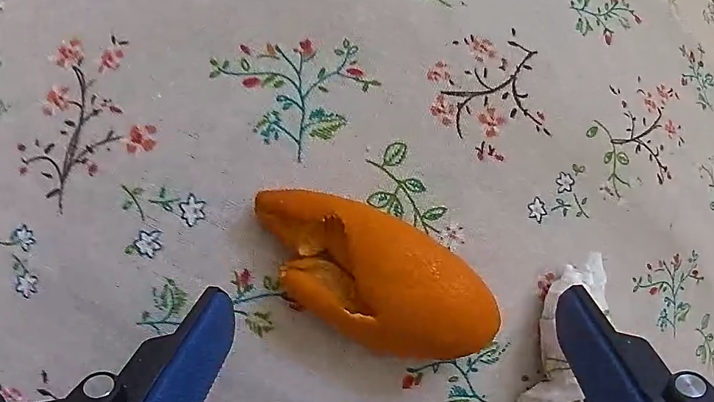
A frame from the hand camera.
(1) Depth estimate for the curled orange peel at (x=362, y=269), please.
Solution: The curled orange peel at (x=362, y=269) sits about 13.2 centimeters away.
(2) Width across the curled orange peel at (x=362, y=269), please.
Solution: 4.0 centimeters wide.
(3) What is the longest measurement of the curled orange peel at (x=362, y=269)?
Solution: Somewhere around 8.6 centimeters.
